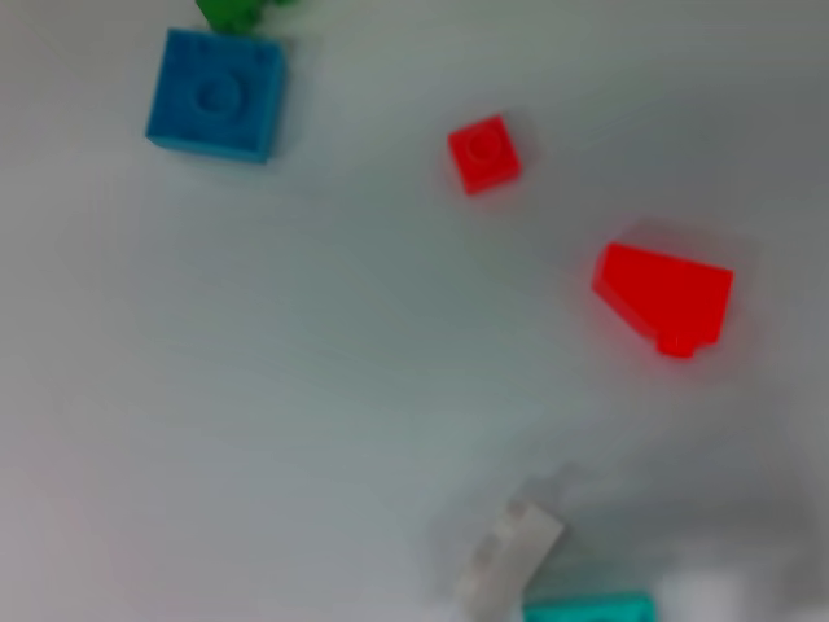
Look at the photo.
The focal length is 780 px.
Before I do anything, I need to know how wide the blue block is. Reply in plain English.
Best guess: 3.4cm.
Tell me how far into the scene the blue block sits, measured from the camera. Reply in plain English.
About 21.9cm from the camera.
